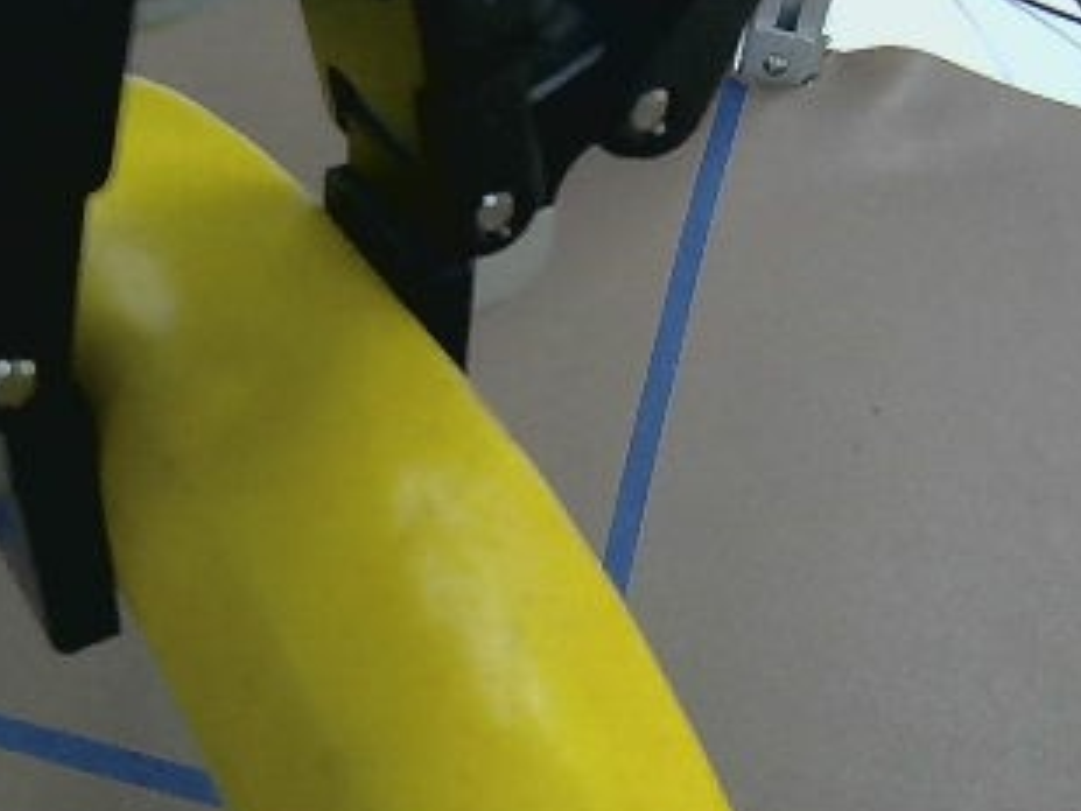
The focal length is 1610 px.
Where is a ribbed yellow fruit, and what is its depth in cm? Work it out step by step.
Pixel: (470, 788)
Opposite edges: (229, 802), (641, 636)
Span in the image = sqrt((641 - 229)^2 + (802 - 636)^2) = 444 px
Actual span ≈ 4.2 cm
Depth = focal length * actual span / span in the image = 1610 * 4.2 / 444 = 15.2 cm
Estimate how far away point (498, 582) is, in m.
0.15
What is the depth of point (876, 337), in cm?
60.7
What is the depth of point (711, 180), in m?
0.65
